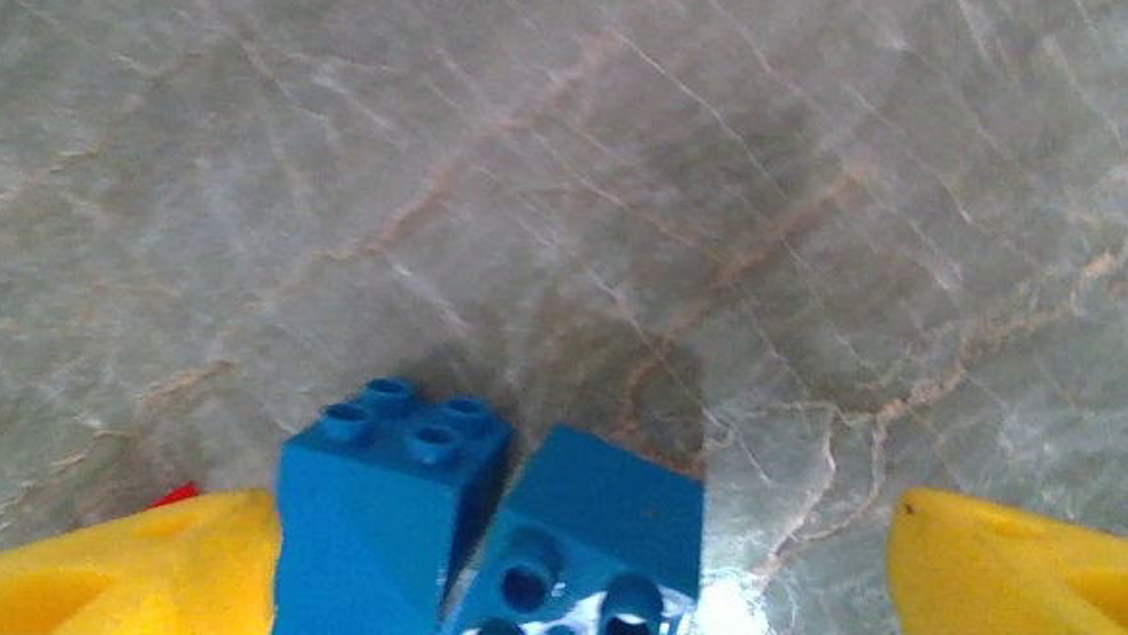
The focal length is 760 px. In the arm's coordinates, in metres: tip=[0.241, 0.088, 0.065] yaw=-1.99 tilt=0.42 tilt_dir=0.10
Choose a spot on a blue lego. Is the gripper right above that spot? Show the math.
Blue lego: at (392, 481)
Where the gripper would land: (645, 402)
Error right in the image ≈ -0.037 m
Error up in the image ≈ -0.006 m
Image right, in the arm's axes = (cos(yaw), sin(yaw)) = (cos(-1.99), sin(-1.99)) = (-0.407, -0.913)
Image up, in the arm's axes = (-sin(yaw), cos(yaw)) = (0.913, -0.407)
Move = error right · image right + error up · image up = -0.037 · (-0.407, -0.913) + (-0.006) · (0.913, -0.407) = (0.010, 0.036) m
Goal = tip + move = (0.241, 0.088) + (0.010, 0.036) = (0.251, 0.124) m
Distance to move = √(0.010² + 0.036²) = 0.037 m
Lined up (within 0.02 m)? 0.037 ≥ 0.02, so no
